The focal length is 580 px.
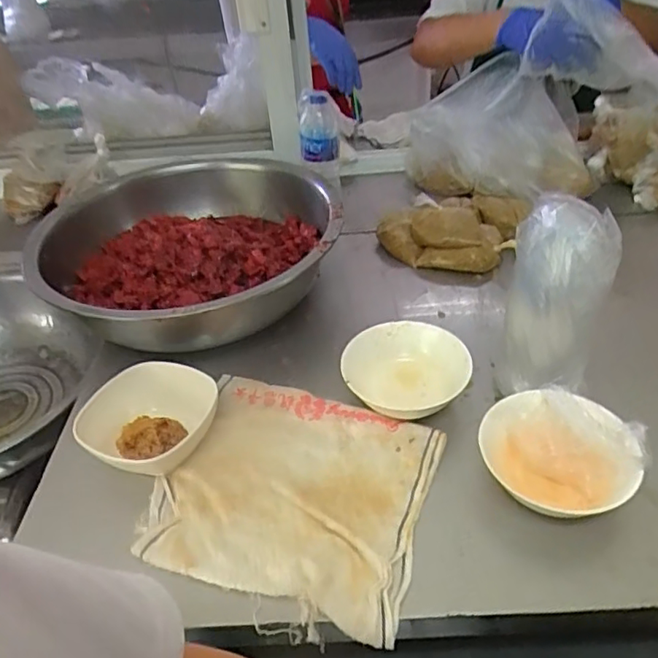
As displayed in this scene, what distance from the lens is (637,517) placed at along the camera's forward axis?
53.5 centimetres

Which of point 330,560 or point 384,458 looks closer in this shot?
point 330,560

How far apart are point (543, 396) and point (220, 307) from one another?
353 mm

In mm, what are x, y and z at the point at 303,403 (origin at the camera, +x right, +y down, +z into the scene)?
(-30, 85, 659)

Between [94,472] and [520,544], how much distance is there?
45.5 cm

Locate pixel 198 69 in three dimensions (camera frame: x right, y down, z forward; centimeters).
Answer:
(-53.5, -106.6, 237.8)

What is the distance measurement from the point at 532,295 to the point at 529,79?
1.797 feet

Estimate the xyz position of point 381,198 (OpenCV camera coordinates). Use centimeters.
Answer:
(9.9, -24.8, 109.7)

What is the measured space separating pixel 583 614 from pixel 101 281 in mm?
682

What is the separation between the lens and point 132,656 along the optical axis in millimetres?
290

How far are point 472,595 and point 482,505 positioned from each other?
0.304 ft

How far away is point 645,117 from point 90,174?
0.967m

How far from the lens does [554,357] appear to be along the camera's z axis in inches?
23.13

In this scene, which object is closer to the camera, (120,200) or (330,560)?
(330,560)

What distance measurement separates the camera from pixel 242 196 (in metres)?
0.974

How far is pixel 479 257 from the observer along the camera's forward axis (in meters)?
0.829

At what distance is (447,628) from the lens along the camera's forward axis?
493 mm

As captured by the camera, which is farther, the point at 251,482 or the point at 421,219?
the point at 421,219

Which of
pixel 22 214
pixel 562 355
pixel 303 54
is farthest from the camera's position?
pixel 22 214

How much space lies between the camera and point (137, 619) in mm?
300

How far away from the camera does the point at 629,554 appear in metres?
0.516

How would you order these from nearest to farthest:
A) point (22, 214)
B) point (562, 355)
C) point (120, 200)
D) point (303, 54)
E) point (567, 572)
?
point (567, 572) → point (562, 355) → point (120, 200) → point (303, 54) → point (22, 214)

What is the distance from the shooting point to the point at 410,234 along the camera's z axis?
34.54 inches
